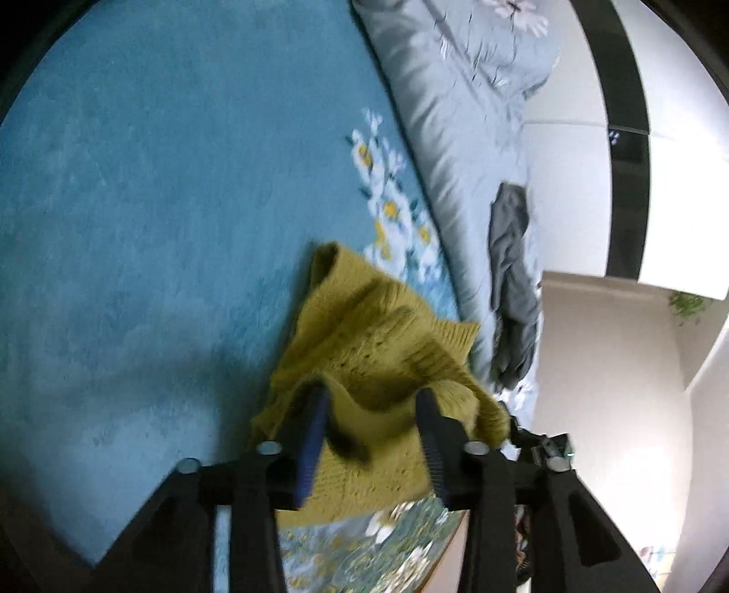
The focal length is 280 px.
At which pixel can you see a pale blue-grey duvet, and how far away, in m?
[460, 119], 0.291 m

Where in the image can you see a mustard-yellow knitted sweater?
[374, 333]

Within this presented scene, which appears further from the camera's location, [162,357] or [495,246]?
[495,246]

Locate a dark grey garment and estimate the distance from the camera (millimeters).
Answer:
(513,274), 469 millimeters

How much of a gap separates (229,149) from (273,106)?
50 mm

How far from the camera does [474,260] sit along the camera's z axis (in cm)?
38.0

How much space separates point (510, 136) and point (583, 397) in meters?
1.810

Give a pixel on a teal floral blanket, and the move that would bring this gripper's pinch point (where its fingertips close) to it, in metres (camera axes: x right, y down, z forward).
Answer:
(150, 192), offset (-0.107, -0.096, -0.032)

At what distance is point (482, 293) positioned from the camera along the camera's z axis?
420mm

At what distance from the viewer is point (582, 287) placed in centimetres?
200.3

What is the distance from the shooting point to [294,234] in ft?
0.585

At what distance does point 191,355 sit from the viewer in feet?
0.425

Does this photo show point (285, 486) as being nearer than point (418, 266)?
Yes

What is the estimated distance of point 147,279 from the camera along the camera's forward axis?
4.15 inches

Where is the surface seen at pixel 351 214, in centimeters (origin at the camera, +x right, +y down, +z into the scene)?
(-1.2, -8.4, 22.2)

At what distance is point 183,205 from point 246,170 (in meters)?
0.046

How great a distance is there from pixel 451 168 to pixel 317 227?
0.203 metres

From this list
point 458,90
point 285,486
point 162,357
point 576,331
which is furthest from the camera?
point 576,331

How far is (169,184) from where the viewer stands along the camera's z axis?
0.106 m

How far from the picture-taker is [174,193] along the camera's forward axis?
10.9 cm

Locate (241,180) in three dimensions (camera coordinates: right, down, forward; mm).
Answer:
(-74, -80, 140)
